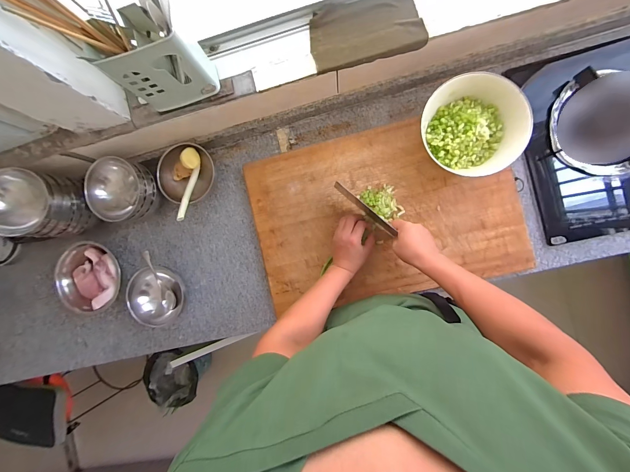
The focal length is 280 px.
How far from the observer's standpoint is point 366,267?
658mm

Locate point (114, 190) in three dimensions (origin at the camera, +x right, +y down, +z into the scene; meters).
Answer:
(-0.477, -0.110, 0.674)

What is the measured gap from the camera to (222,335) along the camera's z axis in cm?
74.2

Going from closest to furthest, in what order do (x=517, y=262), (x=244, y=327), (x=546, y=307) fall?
1. (x=517, y=262)
2. (x=244, y=327)
3. (x=546, y=307)

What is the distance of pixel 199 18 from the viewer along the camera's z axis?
503mm

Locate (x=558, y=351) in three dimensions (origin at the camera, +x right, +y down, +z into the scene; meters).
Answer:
(0.284, 0.135, 0.330)

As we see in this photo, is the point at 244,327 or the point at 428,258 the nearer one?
the point at 428,258

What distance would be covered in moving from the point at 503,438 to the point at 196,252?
706 mm

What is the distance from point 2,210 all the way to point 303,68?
0.706 meters

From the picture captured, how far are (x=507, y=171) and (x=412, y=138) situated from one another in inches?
8.59

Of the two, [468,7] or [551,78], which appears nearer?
[468,7]

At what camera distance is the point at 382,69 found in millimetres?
625

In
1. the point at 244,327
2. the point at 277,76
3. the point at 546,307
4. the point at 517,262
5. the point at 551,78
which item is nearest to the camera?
the point at 277,76

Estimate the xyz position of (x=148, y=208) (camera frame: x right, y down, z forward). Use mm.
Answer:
(-399, -67, 680)

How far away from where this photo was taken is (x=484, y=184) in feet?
2.072

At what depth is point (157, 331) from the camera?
0.764 metres

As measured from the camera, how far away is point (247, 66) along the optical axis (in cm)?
56.5

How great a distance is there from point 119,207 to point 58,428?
1.225 m

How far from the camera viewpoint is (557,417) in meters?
0.222

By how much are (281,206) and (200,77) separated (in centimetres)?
30.6

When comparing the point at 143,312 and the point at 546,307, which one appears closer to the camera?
the point at 143,312

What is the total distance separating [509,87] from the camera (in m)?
0.560

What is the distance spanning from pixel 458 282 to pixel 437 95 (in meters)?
0.391
